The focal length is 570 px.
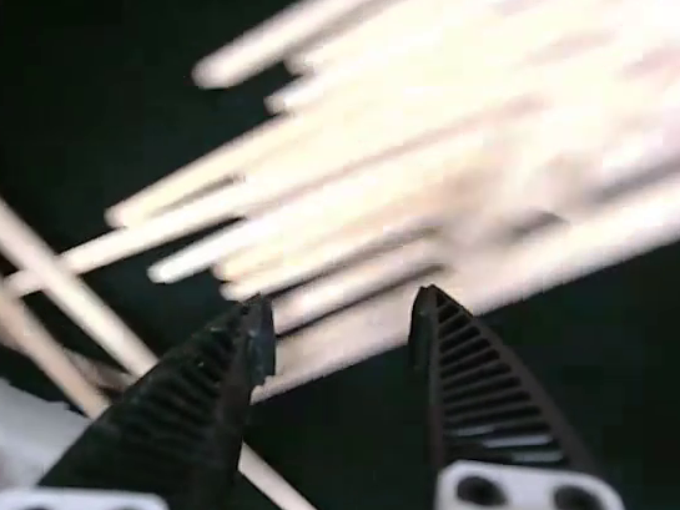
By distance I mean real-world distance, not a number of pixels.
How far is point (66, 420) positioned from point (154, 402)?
0.051 metres

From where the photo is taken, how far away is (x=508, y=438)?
91mm

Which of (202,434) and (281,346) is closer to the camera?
(202,434)

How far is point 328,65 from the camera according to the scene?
110mm

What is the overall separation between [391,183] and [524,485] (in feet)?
0.210

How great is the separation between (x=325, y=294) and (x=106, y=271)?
5.0cm

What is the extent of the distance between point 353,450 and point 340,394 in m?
0.019

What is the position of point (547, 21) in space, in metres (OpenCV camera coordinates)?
(0.039, -0.044, 0.108)

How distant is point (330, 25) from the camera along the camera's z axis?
10.7 centimetres

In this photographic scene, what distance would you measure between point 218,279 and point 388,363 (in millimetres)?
47

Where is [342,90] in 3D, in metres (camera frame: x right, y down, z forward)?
(0.000, -0.033, 0.112)

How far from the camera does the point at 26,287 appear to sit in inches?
4.96

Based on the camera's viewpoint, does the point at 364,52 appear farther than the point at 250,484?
No

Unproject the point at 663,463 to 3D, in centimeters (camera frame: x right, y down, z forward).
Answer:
(9.1, 5.9, 16.6)

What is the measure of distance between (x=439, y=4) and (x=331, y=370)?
8.7 cm

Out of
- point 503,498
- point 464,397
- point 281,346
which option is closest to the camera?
point 503,498

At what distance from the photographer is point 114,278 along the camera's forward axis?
129 mm

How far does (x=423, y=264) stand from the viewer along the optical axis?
0.130 metres

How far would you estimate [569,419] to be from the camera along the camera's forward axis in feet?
0.513

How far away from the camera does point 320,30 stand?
10.7 centimetres

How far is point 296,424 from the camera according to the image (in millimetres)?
151

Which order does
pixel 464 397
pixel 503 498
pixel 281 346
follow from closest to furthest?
1. pixel 503 498
2. pixel 464 397
3. pixel 281 346

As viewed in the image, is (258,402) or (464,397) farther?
(258,402)
